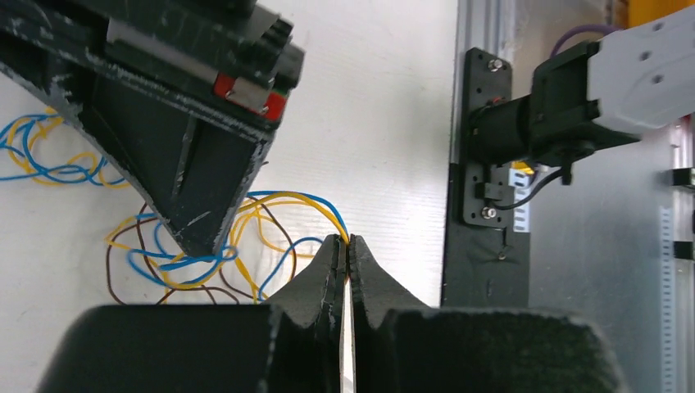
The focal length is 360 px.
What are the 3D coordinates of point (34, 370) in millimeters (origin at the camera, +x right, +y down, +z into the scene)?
(-196, 105, 215)

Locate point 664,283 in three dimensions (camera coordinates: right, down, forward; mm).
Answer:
(528, 140, 588)

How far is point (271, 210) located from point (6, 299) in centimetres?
17.0

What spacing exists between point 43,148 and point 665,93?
0.396 metres

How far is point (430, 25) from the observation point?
37.7cm

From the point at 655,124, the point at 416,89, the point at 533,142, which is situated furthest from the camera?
the point at 416,89

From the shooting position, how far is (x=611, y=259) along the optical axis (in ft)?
1.702

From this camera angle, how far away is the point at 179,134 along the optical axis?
124 mm

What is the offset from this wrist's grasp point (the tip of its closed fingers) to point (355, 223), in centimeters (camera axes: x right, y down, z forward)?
(0.4, 0.3, 17.2)

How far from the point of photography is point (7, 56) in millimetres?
98

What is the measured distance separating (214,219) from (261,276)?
5.69 inches

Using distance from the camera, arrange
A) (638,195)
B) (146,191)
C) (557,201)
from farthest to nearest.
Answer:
(638,195)
(557,201)
(146,191)

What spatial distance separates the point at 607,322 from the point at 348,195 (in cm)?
45.6

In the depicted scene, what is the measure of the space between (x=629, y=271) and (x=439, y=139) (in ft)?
1.365

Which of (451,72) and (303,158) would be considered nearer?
(303,158)

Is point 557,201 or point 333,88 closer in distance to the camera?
point 333,88

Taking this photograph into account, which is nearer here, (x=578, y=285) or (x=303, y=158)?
(x=303, y=158)

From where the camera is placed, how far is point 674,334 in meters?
0.594

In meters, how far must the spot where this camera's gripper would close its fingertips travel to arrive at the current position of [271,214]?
0.152

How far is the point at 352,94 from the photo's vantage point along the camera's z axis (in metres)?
0.327

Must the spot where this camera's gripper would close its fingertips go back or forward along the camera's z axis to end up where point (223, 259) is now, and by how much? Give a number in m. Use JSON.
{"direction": "forward", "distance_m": 0.116}

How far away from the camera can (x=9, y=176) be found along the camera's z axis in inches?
8.39

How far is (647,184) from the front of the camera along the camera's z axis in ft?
1.902

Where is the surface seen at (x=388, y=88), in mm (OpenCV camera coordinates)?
(35, -110, 345)

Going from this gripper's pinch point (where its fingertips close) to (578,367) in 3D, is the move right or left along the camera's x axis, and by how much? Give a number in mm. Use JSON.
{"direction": "right", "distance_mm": 20}

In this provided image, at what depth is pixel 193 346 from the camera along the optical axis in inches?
1.17

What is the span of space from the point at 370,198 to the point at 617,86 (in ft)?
0.668
